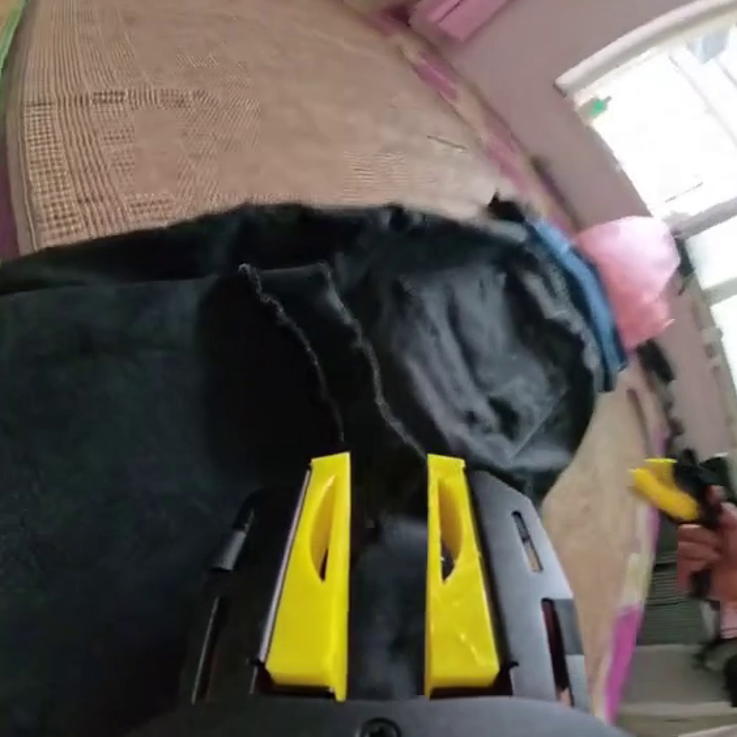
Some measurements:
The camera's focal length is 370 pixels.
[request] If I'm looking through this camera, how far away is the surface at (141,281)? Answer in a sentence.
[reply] The range from the camera to the surface at (141,281) is 176 mm.
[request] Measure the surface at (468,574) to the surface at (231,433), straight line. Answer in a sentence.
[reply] Measured in 3D, the distance from the surface at (468,574) to the surface at (231,433) is 136 mm.
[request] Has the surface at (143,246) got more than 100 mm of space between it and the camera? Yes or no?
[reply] Yes
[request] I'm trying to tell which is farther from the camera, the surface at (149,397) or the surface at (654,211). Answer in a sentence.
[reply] From the camera's viewpoint, the farther of the surface at (149,397) and the surface at (654,211) is the surface at (654,211).
